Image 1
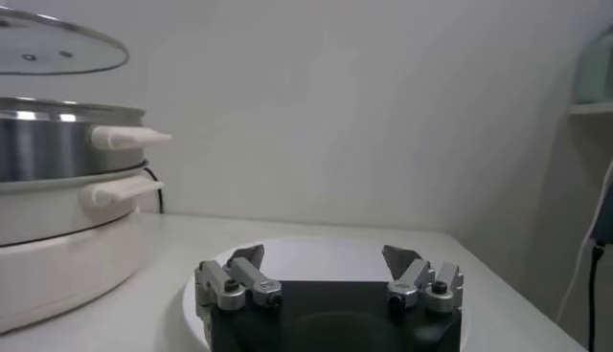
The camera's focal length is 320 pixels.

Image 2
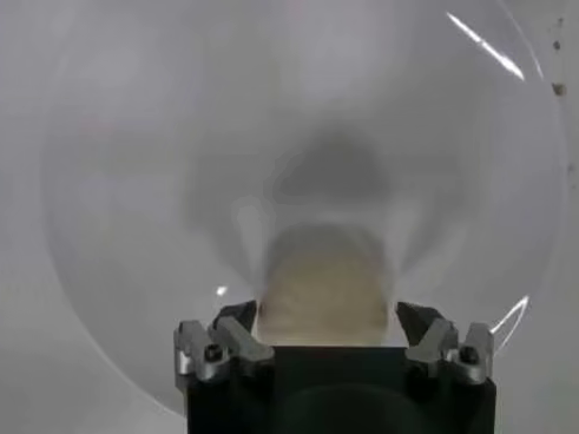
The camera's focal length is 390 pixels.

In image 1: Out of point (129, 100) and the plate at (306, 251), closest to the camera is the plate at (306, 251).
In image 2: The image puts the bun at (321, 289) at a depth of 26 centimetres.
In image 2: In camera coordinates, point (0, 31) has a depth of 25 centimetres.
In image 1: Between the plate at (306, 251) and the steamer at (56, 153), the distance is 33 centimetres.
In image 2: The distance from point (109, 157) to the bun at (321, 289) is 16 centimetres.
